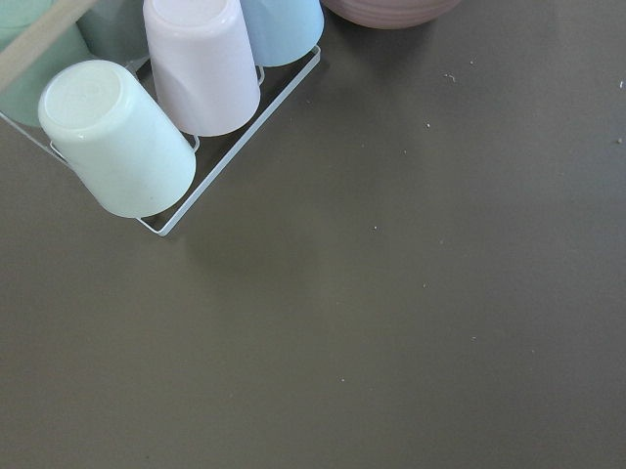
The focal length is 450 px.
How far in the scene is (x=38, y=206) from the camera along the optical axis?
40.3 centimetres

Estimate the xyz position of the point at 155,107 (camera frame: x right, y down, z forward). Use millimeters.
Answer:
(-96, -79, 276)

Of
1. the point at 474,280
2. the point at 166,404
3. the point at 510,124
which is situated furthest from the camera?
the point at 510,124

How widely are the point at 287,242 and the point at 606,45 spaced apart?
37.0cm

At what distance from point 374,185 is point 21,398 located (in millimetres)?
348

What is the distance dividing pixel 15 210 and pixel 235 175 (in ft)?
0.65

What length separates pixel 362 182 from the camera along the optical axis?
41.3 cm

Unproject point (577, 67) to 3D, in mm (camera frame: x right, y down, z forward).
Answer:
(256, -164, 439)

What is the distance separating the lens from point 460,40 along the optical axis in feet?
1.45

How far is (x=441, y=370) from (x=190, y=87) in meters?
0.29

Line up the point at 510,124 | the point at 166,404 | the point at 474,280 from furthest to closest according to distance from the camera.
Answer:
the point at 510,124 → the point at 474,280 → the point at 166,404

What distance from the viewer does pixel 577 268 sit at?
1.313ft

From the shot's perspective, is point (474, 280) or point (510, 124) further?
point (510, 124)

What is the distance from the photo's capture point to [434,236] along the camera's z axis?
40.4 centimetres

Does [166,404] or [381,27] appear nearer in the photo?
[166,404]

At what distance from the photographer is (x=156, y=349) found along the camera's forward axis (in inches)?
14.99

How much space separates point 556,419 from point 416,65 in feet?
1.11

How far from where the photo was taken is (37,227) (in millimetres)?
399

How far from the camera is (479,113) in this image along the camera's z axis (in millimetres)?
428

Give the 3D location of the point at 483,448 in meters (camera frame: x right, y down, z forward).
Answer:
(0.138, 0.173, 0.370)

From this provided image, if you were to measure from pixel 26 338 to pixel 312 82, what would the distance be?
33.7cm

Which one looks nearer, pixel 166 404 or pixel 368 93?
pixel 166 404

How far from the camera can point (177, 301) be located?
389 millimetres
